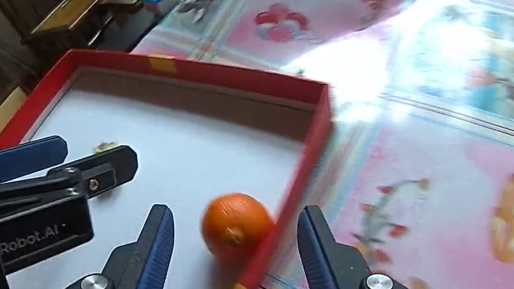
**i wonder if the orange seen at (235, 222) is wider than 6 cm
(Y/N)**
N.

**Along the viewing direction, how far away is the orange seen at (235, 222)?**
16.2 cm.

